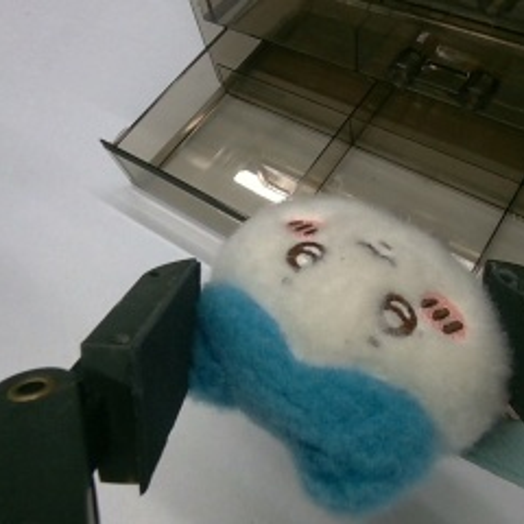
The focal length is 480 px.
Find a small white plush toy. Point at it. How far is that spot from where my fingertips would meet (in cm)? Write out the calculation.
Where the fingertips would meet: pixel (338, 289), depth ≈ 11.2 cm
Small white plush toy: pixel (363, 328), depth ≈ 7.0 cm
Ahead = object depth - fingertip depth = 7.0 - 11.2 = -4.2 cm
Right of the fingertips ≈ 0.0 cm
Down from the fingertips ≈ 0.3 cm
Straight-line distance = √(ahead² + right² + down²) = √((-4.2)² + 0.0² + 0.3²) = 4.2 cm
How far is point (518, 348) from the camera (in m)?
0.075
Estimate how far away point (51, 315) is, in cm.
19.1
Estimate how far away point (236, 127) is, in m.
0.225
